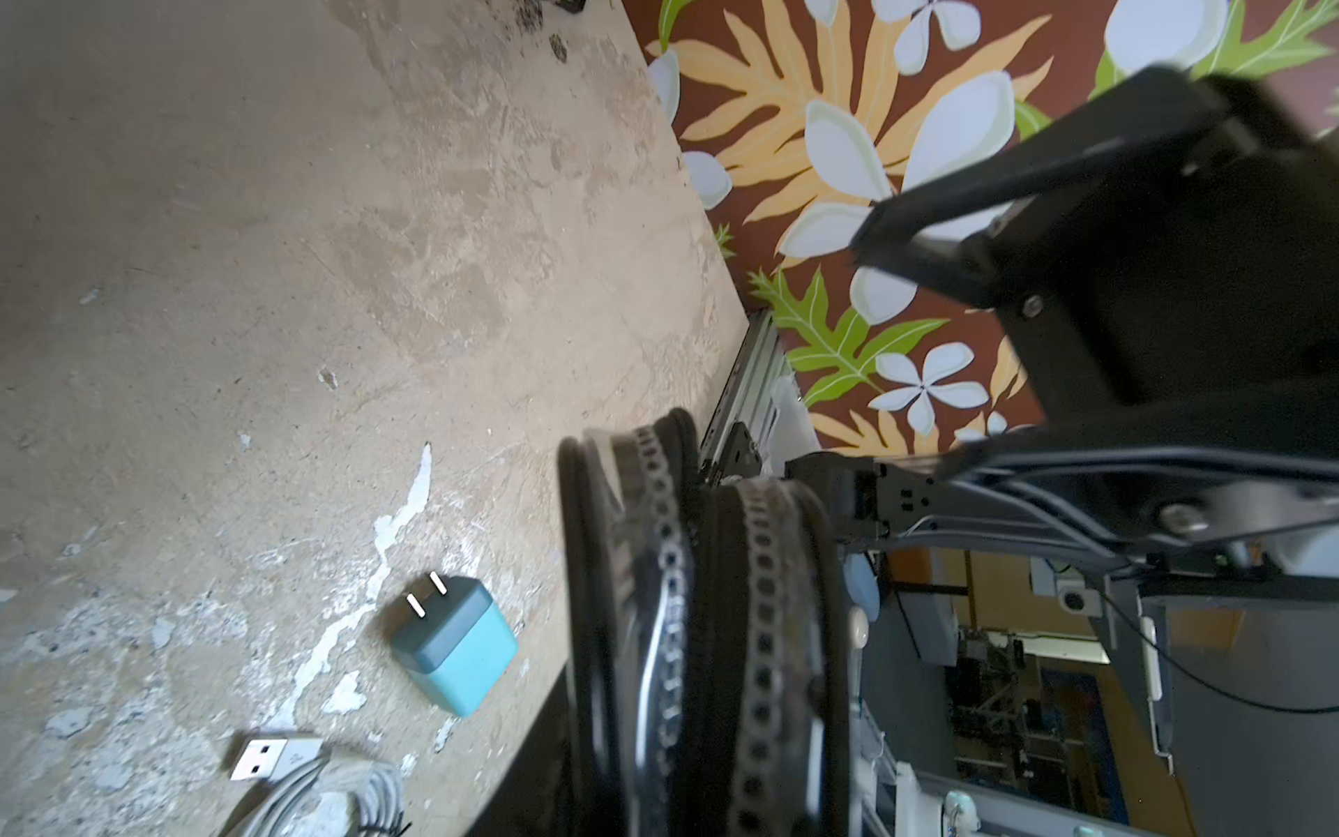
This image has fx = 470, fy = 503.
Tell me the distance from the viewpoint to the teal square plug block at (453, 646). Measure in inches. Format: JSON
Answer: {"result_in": 8}
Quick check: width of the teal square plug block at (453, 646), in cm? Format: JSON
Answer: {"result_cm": 6}
